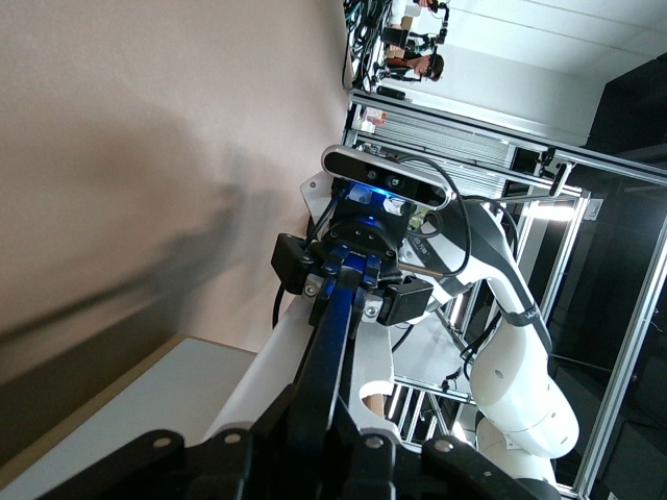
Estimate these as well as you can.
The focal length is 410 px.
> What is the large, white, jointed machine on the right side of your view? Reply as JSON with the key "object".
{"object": "robot arm"}
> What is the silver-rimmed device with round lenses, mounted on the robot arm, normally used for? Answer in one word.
Imaging
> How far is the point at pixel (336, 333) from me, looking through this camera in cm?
17.2
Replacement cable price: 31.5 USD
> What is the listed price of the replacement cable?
The replacement cable is listed at 31.5 USD.
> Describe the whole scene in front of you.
The view is turned sideways and shows a white robot arm with a black gripper and a camera mounted on it, lit by a blue glow. Metal framing and dark panels stand on the right, while a plain beige surface with shadows fills much of the left. At the top, a person wearing a dark cap can be seen in the background near a bundle of cables.
